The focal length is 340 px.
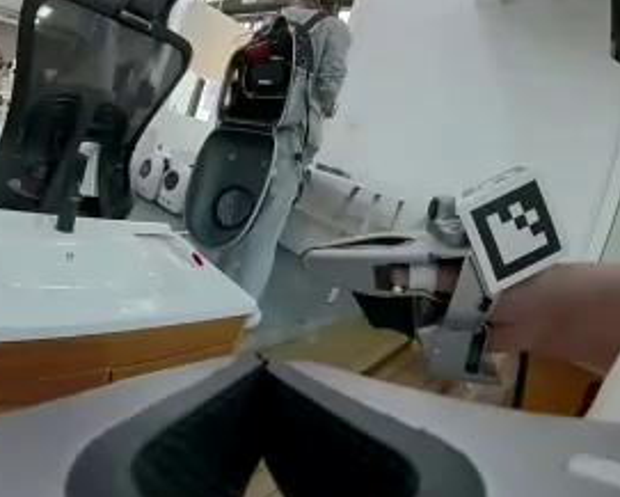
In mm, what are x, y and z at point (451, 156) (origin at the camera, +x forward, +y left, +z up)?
(2361, -1024, 627)

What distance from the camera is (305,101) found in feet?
3.705

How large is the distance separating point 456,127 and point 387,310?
7.989ft

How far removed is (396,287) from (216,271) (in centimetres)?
58.8

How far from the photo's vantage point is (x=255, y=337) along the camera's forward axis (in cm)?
155.9

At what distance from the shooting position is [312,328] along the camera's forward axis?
189.0 cm

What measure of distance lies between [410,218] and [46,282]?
2374 mm

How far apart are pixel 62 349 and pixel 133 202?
754mm

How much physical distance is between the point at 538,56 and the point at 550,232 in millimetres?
2595

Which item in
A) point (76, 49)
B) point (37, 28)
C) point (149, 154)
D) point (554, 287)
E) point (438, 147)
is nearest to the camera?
point (554, 287)

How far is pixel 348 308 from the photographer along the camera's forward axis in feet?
7.427

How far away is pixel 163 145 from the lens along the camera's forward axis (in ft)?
9.662

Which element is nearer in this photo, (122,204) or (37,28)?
(37,28)

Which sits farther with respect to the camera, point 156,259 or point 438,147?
point 438,147

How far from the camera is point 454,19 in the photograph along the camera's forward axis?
7.403 feet

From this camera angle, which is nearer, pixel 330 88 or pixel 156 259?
pixel 156 259

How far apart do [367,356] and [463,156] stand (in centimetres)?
149.4

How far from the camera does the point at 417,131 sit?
8.142 feet

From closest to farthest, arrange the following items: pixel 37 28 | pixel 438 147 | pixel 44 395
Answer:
pixel 44 395, pixel 37 28, pixel 438 147

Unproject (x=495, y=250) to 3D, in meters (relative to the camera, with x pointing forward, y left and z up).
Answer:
(0.222, -0.123, -0.004)

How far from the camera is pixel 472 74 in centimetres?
223.3

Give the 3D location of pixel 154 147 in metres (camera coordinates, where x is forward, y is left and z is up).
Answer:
(2.831, 1.409, 0.899)

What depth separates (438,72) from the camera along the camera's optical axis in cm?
236.7
